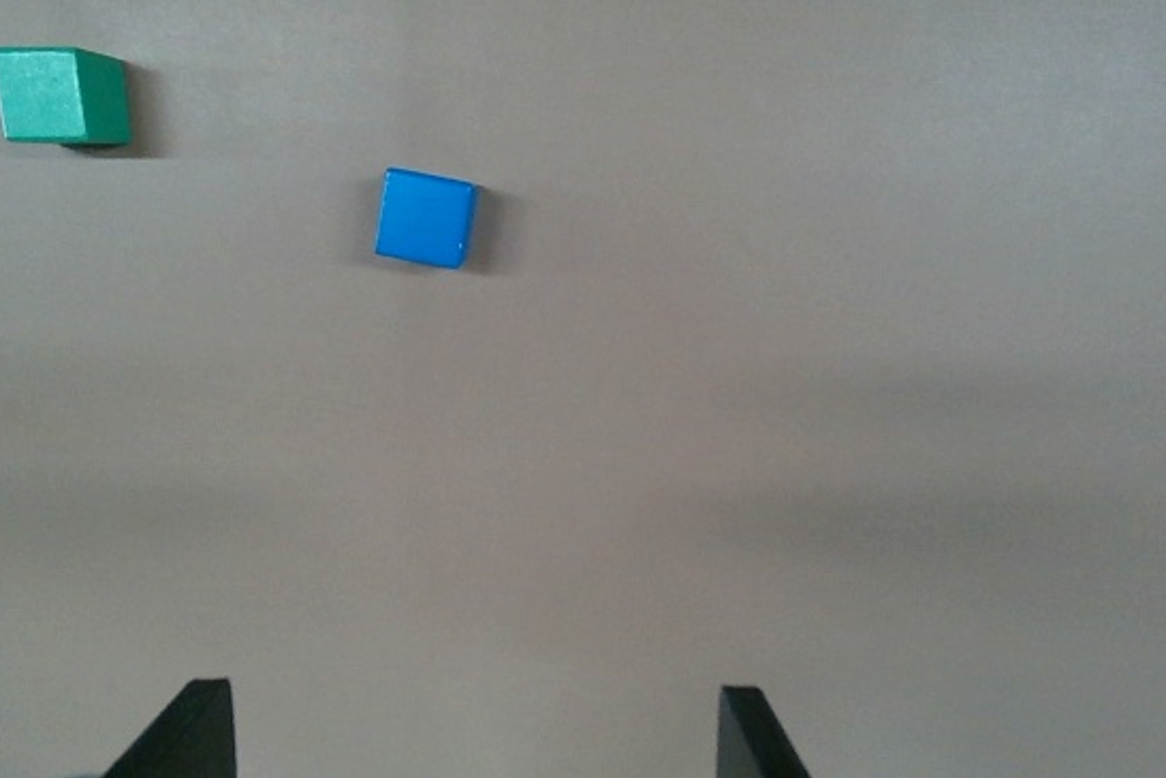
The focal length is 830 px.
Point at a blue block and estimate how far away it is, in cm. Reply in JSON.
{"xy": [428, 210], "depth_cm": 46.7}
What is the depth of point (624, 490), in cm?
55.7
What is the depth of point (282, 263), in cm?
52.6
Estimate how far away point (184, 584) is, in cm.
58.7
